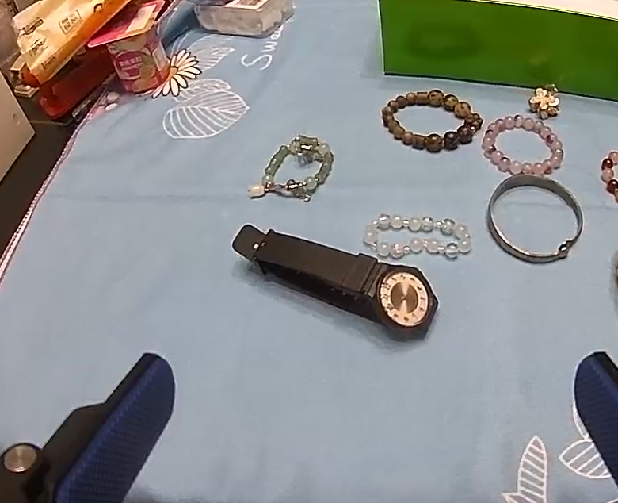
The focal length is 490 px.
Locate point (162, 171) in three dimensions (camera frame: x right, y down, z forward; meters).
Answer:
(-0.108, -0.056, 0.341)

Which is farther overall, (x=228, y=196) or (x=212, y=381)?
(x=228, y=196)

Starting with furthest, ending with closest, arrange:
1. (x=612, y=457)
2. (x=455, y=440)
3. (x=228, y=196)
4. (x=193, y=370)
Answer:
(x=228, y=196) → (x=193, y=370) → (x=455, y=440) → (x=612, y=457)

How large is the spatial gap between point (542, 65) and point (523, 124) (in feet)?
0.178

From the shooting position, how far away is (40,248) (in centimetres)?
31.8

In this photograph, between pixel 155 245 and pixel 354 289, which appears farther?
pixel 155 245

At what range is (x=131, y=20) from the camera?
375mm

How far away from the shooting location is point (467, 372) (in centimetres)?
22.2

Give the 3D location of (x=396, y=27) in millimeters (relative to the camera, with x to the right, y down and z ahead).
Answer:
(62, -165, 328)

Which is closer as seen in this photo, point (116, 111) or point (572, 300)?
point (572, 300)

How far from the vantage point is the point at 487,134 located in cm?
30.4

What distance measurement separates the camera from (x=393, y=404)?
0.220 metres

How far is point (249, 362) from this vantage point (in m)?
0.245

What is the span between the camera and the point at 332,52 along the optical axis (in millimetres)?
398

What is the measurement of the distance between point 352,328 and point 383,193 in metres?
0.092

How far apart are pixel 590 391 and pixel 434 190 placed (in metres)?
0.211

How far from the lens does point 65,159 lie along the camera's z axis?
1.220ft

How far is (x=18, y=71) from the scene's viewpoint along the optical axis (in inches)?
17.59

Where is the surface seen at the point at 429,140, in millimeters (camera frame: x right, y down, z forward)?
(78, -72, 306)

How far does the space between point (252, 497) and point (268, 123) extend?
25.5cm

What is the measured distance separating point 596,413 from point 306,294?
18.5cm

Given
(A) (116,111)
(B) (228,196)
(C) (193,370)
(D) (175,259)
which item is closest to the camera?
(C) (193,370)

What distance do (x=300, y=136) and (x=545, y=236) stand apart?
178 millimetres
